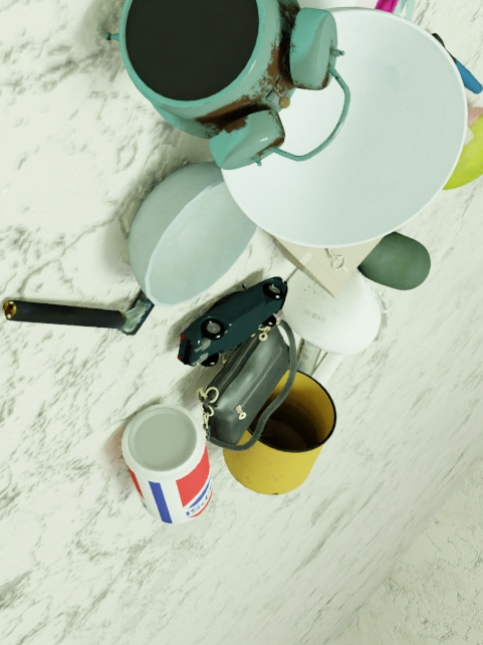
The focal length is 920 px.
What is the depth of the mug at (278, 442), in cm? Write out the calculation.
Edge pixels: (328, 393), (240, 484)
Real span across the line of sight ≈ 12.9 cm
Span in the image = √((328 - 240)² + (484 - 393)²) = 127 px
Depth = focal length · real span / span in the image = 920 · 12.9 / 127 = 93.4 cm
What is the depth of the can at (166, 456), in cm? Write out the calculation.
Edge pixels: (165, 404), (165, 523)
Real span across the line of sight ≈ 10.6 cm
Span in the image = 523 - 404 = 119 px
Depth = focal length · real span / span in the image = 920 · 10.6 / 119 = 81.9 cm
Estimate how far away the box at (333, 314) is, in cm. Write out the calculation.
Edge pixels: (282, 313), (384, 313)
Real span across the line of sight ≈ 9.7 cm
Span in the image = 384 - 282 = 102 px
Depth = focal length · real span / span in the image = 920 · 9.7 / 102 = 87.5 cm
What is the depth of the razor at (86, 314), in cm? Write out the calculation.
Edge pixels: (4, 315), (154, 305)
Real span across the line of sight ≈ 9.8 cm
Span in the image = √((154 - 4)² + (315 - 305)²) = 150 px
Depth = focal length · real span / span in the image = 920 · 9.8 / 150 = 60.1 cm
